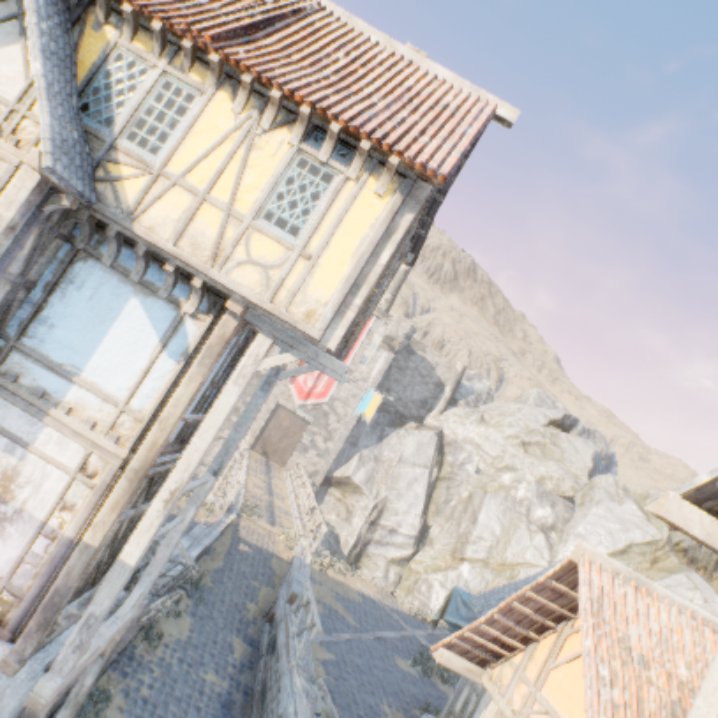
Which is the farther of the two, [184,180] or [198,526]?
[198,526]

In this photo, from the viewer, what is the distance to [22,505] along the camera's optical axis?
8651mm

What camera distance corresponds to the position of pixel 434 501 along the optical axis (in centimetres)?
4353

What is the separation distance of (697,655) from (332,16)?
41.4 feet

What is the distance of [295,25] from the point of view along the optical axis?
33.2 feet

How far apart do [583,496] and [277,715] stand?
3254 cm

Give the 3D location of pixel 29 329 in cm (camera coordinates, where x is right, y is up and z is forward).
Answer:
(-512, 48, 888)

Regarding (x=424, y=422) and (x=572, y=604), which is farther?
(x=424, y=422)

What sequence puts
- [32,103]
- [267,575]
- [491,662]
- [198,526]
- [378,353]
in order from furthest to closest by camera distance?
[378,353], [267,575], [198,526], [491,662], [32,103]

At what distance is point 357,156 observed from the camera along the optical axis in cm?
843

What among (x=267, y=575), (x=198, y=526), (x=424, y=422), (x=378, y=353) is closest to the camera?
(x=198, y=526)

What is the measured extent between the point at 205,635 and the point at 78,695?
6.39 meters

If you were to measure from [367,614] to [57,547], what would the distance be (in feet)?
52.4

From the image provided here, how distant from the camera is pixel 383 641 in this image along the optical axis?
2033 cm

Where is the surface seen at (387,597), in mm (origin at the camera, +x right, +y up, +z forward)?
(1308, -10689, 25941)

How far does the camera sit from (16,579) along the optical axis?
28.1ft

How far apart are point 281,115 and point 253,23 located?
1.86 m

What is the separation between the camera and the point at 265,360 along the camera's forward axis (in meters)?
8.77

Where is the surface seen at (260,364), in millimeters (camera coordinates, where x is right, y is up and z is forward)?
(-1515, -65, 8765)

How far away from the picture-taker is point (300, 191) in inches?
337

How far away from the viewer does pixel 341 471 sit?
4424cm

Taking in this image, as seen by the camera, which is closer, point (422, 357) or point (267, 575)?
point (267, 575)

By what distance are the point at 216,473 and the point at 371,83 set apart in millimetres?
7873
